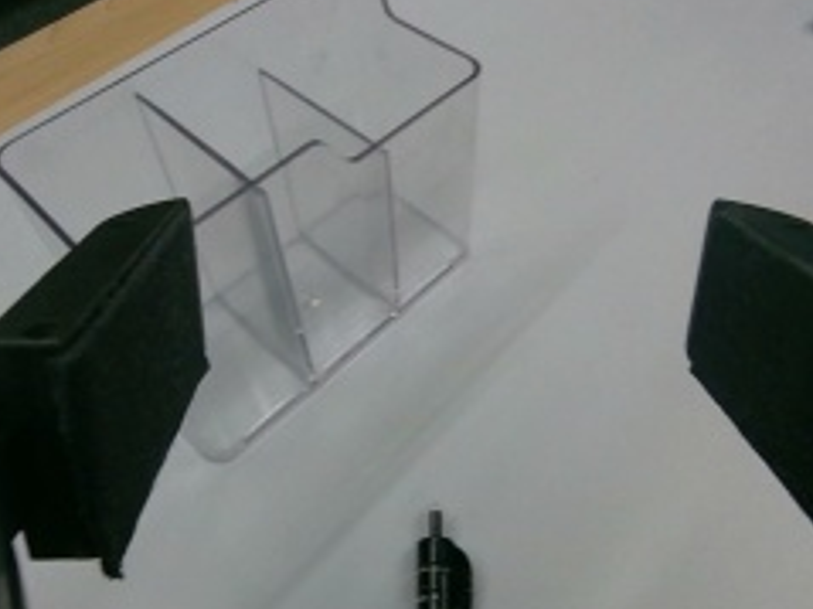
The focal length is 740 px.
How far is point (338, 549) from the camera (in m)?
0.225
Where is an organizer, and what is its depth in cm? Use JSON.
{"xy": [297, 120], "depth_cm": 25.2}
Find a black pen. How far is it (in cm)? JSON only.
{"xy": [447, 580], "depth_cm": 20.8}
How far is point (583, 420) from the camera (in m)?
0.245
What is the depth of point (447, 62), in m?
0.235
